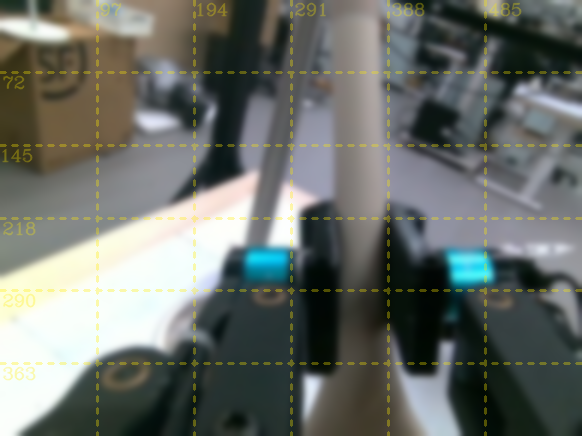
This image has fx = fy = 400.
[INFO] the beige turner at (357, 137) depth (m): 0.1
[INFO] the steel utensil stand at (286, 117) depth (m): 0.3
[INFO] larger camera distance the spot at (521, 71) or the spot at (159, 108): spot at (521, 71)
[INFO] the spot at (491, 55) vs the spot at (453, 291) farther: spot at (491, 55)
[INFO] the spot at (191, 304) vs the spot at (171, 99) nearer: spot at (191, 304)
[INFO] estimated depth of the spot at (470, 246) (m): 2.1
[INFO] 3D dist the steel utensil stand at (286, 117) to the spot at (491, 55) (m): 3.3
